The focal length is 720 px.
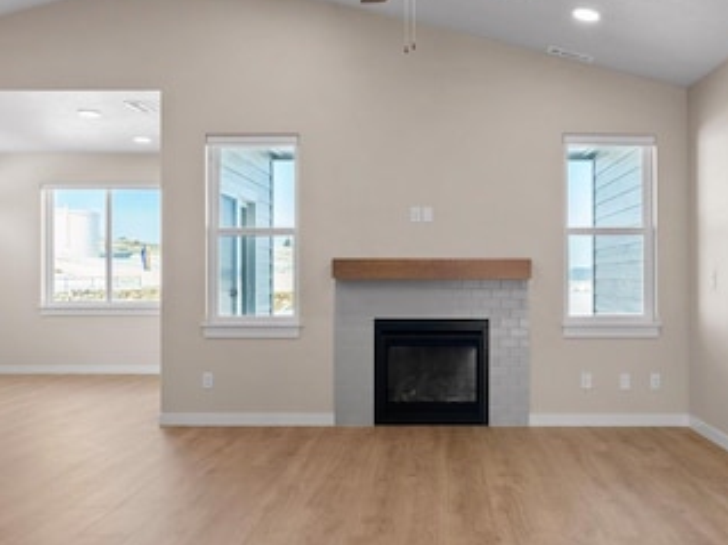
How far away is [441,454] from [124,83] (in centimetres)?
371

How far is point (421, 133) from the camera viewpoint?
5601mm

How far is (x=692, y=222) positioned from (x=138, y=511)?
4286 millimetres

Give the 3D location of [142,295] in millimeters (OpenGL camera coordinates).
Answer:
(-2605, -278, -8875)

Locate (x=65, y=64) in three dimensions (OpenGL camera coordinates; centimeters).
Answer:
(-227, 159, -577)

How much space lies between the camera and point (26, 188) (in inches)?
349

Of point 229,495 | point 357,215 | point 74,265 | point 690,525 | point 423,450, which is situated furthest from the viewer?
point 74,265

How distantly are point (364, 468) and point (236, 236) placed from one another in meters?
2.34

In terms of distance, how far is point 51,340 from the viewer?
348 inches

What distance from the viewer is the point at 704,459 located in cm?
435

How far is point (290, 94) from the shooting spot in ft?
18.6

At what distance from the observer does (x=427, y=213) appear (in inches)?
220

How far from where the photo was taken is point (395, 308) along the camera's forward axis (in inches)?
221

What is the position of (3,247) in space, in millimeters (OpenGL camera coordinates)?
(-4196, 291, -8904)

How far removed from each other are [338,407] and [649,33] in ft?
11.4

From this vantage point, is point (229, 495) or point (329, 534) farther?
point (229, 495)

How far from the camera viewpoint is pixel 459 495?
3738 millimetres

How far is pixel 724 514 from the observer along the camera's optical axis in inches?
130

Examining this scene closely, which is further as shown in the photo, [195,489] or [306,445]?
[306,445]

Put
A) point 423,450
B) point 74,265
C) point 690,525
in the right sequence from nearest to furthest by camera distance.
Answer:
point 690,525
point 423,450
point 74,265

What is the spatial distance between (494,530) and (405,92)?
3.54 meters

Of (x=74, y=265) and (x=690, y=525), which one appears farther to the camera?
(x=74, y=265)

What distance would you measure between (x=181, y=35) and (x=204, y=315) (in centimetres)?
218
